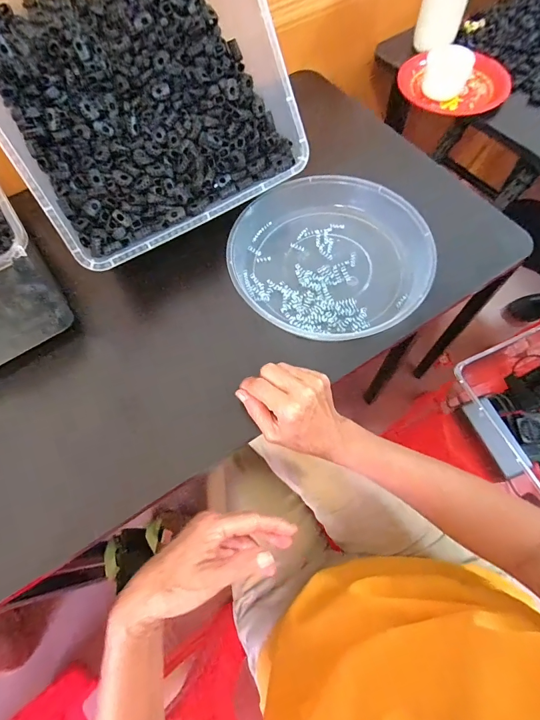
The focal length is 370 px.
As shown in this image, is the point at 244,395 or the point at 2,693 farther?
the point at 2,693

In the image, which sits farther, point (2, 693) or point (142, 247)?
point (2, 693)

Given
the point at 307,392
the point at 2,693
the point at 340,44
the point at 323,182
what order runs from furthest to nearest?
the point at 2,693 → the point at 340,44 → the point at 323,182 → the point at 307,392

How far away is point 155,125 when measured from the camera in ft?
1.471

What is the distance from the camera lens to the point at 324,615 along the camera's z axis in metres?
0.374

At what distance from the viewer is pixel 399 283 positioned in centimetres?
45.0

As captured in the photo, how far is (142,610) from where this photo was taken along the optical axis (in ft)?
0.911

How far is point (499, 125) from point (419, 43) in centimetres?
21.0

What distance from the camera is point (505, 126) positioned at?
0.600 meters

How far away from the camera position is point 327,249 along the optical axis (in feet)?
1.555

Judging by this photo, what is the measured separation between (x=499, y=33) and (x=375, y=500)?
790mm

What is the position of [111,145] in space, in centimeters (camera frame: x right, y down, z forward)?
(-18.7, -25.4, 43.6)

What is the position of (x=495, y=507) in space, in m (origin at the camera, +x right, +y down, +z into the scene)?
(0.205, 0.133, 0.335)

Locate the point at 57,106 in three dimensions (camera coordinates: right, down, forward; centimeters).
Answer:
(-24.0, -28.7, 41.8)

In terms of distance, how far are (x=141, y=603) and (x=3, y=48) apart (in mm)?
567

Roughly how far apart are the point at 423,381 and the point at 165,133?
3.421ft

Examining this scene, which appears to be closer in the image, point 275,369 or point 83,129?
point 275,369

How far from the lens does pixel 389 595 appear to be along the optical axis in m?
0.363

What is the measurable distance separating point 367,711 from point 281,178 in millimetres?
502

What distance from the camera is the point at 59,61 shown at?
415 millimetres

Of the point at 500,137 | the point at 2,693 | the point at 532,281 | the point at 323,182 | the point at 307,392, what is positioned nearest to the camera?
the point at 307,392

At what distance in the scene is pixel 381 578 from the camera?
0.378 meters

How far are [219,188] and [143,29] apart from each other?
0.196 metres
